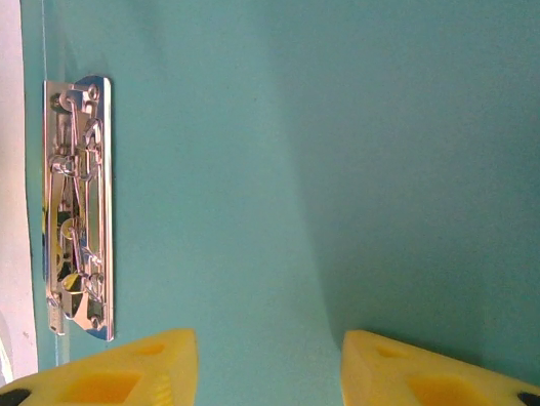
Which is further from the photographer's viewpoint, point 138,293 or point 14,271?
point 14,271

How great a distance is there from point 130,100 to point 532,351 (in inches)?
5.03

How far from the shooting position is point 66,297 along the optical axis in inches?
6.26

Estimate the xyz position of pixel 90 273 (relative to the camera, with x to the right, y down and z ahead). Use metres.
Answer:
(-0.067, 0.026, 0.150)

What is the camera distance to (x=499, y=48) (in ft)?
0.23

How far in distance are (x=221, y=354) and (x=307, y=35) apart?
90 millimetres

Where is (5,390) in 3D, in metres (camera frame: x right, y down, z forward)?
(-0.042, 0.030, 0.063)

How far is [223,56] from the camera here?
4.25 inches

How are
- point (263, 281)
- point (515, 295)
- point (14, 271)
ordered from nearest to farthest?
point (515, 295)
point (263, 281)
point (14, 271)

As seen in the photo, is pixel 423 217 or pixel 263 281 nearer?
pixel 423 217

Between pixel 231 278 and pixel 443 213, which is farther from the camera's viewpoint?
pixel 231 278

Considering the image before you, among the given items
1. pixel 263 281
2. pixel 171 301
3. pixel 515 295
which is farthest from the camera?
pixel 171 301

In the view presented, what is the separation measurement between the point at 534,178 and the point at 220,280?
8.0 centimetres

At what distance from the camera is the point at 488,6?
2.77 inches

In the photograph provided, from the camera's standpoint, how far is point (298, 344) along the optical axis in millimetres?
101

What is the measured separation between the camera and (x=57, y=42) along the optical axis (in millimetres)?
160

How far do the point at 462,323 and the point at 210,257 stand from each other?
2.68 inches

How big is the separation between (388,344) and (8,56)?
0.21 m

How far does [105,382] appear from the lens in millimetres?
71

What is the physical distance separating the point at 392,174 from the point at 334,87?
0.02 m

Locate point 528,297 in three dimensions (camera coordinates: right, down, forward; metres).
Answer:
(0.045, 0.017, 0.070)

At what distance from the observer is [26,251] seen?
19.4cm

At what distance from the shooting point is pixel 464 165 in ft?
0.24
